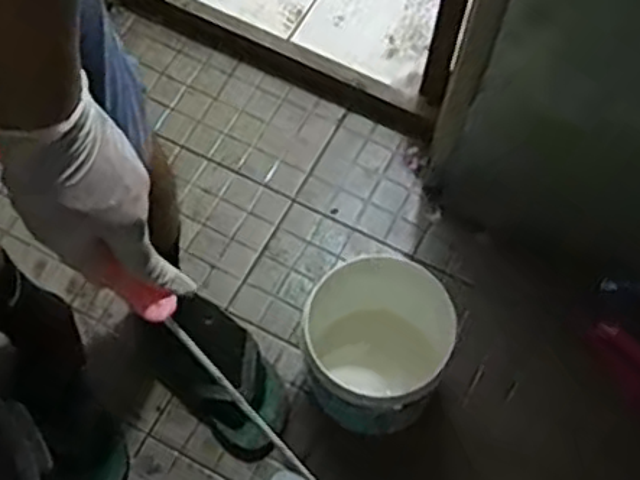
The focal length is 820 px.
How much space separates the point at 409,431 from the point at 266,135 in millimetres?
501

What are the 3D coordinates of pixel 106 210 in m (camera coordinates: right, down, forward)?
(-0.125, -0.017, 0.476)

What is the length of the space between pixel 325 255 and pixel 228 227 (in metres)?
0.15

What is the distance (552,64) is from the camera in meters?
0.90

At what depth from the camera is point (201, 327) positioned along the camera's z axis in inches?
44.22

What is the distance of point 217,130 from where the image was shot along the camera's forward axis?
1.27 meters

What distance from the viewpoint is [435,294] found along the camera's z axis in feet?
3.16

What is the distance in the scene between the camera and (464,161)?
1085 mm

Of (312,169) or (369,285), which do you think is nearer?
(369,285)

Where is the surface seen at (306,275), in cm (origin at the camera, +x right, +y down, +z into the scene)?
(-1.9, 5.0, 116.4)

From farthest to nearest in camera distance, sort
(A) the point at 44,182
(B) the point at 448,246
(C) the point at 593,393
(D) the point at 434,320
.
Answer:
(B) the point at 448,246 > (C) the point at 593,393 > (D) the point at 434,320 > (A) the point at 44,182

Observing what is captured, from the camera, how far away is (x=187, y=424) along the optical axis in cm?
108.0

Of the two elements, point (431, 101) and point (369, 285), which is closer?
point (369, 285)

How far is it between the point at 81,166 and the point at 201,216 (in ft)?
2.43

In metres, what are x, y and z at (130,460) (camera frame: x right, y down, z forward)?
(-0.245, 0.285, 1.056)

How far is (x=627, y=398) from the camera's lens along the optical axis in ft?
3.47

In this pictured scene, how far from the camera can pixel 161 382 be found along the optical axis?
110.3 cm

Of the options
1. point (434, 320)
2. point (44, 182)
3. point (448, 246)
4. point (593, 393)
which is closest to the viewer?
point (44, 182)

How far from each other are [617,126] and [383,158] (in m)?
0.41

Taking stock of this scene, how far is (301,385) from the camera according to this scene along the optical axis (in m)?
1.09

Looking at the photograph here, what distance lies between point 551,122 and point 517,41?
12.4 cm

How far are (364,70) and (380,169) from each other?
15.7cm

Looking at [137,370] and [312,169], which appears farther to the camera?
[312,169]
